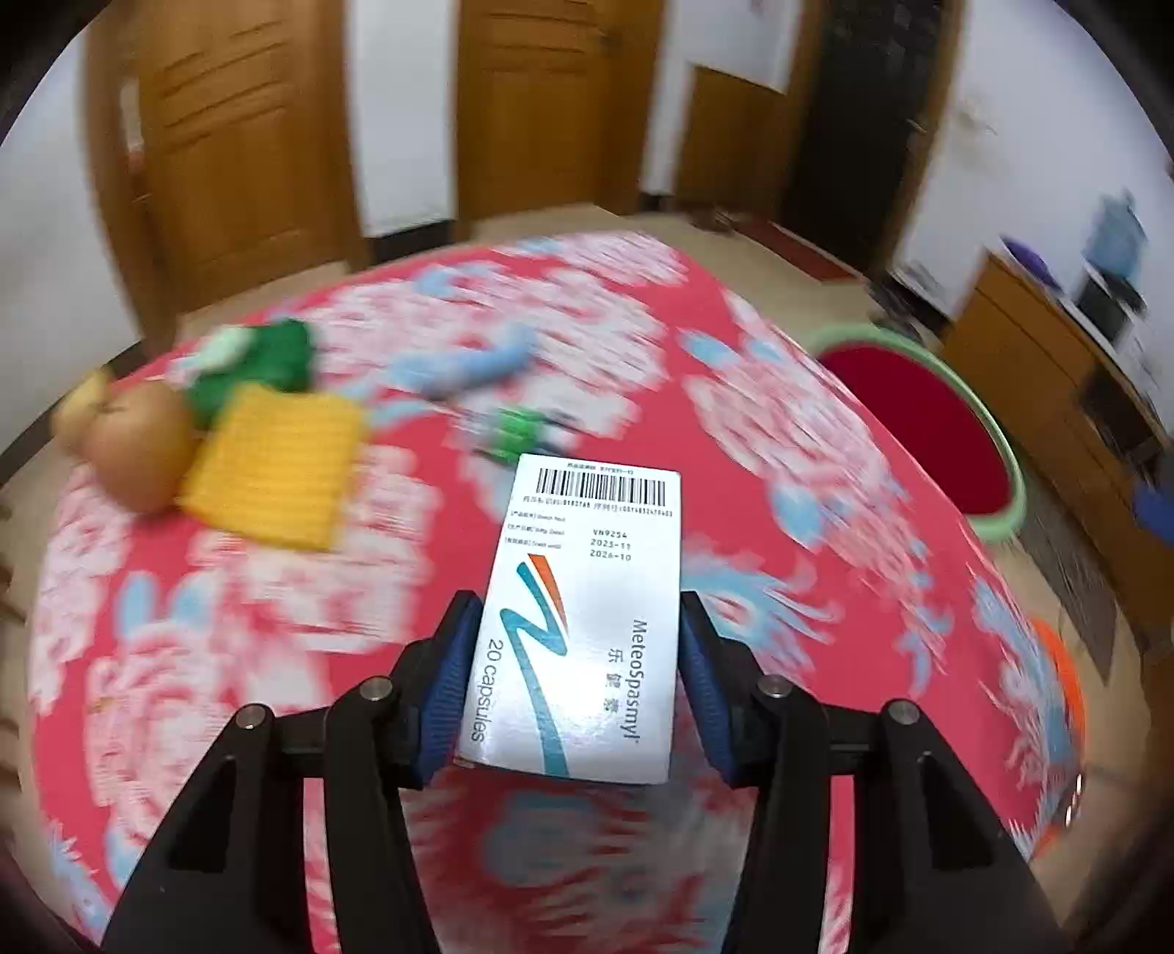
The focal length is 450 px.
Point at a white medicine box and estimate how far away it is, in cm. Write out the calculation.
Location: (588, 624)
Edge pixels: (484, 608), (678, 631)
Apparent span = √((678 − 484)² + (631 − 608)²) = 195 px
True span ≈ 4.7 cm
Depth = focal length × true span ÷ apparent span = 450 × 4.7 ÷ 195 = 10.8 cm
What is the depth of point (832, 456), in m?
0.22
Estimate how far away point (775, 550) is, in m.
0.18
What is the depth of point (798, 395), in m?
0.25
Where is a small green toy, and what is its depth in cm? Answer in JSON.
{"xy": [522, 434], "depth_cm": 19.1}
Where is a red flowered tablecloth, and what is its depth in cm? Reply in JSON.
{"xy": [243, 646], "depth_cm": 13.3}
